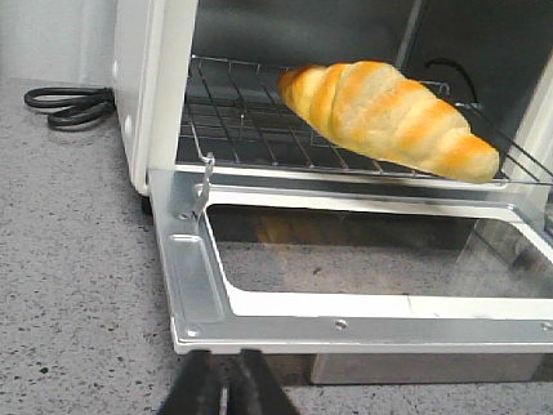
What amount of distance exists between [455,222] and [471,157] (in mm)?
139

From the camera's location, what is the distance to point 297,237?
448 mm

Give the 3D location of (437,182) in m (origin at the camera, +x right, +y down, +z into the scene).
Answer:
(0.116, -0.018, 0.470)

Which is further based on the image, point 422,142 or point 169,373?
point 422,142

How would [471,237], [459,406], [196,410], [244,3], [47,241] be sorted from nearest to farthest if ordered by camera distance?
[196,410], [459,406], [47,241], [471,237], [244,3]

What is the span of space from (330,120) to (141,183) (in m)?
0.13

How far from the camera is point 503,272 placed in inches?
17.94

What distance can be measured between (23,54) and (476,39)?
427 millimetres

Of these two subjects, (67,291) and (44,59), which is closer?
(67,291)

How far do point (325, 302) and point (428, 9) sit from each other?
385mm

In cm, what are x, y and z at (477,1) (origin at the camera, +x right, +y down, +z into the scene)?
(16.4, -16.9, 54.4)

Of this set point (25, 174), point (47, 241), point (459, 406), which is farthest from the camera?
point (25, 174)

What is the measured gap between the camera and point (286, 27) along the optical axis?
0.63 meters

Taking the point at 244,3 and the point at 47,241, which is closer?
the point at 47,241

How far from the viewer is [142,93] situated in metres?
0.38

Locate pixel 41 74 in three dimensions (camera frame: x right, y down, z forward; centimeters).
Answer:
(-24.1, -13.7, 64.0)

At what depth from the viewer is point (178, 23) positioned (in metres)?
0.36

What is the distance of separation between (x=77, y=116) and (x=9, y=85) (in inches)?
4.49

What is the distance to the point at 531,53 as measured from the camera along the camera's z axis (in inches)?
18.94

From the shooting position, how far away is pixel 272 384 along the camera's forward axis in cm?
9.7

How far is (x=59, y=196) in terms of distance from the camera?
43.4 cm

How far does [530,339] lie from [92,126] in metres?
0.39

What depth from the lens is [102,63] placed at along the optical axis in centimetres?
63.5
